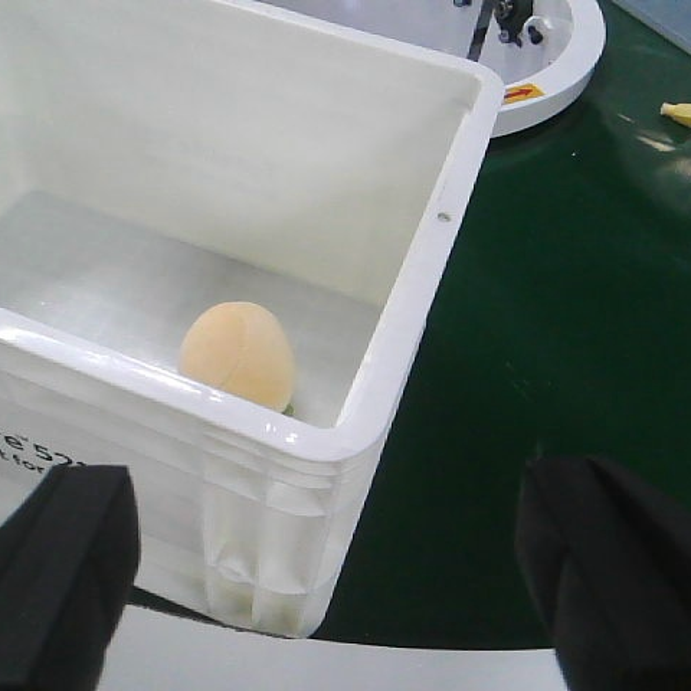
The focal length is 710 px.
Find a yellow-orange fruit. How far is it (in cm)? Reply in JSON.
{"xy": [241, 353], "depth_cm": 41.1}
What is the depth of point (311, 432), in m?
0.246
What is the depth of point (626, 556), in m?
0.091
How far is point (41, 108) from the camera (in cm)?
55.5
